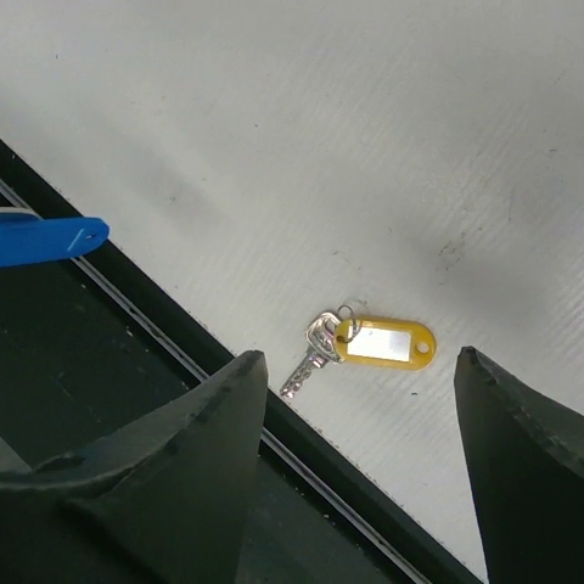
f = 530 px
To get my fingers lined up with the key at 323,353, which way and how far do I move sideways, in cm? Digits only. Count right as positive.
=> -1.9
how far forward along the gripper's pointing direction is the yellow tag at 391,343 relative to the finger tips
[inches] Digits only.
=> 2.3
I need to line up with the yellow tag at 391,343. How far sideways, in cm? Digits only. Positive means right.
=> 1.4
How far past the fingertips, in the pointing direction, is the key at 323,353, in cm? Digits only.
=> 6.2
